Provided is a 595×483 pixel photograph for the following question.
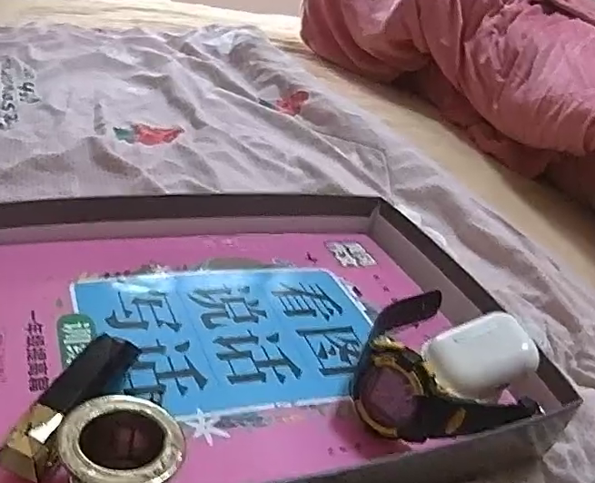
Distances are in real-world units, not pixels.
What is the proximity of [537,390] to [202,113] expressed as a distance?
44.7 cm

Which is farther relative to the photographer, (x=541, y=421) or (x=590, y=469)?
(x=590, y=469)

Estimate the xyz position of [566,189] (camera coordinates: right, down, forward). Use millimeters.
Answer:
(426, -96, 806)

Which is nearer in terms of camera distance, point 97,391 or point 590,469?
point 97,391

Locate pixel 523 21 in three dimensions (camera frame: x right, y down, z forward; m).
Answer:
(0.382, -0.356, 0.805)

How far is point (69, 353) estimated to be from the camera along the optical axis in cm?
24.6

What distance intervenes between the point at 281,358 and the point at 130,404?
0.108m

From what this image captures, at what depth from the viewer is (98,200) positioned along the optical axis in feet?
1.109

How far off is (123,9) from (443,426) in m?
1.462

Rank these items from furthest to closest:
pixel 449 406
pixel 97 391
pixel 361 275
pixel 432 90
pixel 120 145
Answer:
pixel 432 90
pixel 120 145
pixel 361 275
pixel 449 406
pixel 97 391

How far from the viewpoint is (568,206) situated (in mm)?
766

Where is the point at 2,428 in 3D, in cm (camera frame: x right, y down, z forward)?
(-11.8, 7.5, 19.4)

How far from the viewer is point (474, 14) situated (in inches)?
34.18

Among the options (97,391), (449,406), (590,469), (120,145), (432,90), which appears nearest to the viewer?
(97,391)

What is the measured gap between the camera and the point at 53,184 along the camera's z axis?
412 mm

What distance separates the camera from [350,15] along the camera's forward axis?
3.439 ft

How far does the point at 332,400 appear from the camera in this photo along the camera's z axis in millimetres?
263

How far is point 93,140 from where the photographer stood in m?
0.475

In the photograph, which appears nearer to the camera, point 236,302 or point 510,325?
point 510,325

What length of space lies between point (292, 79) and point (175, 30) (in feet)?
1.593

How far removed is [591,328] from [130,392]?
367mm

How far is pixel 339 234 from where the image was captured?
42.4 cm

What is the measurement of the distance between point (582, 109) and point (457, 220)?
28.5 cm
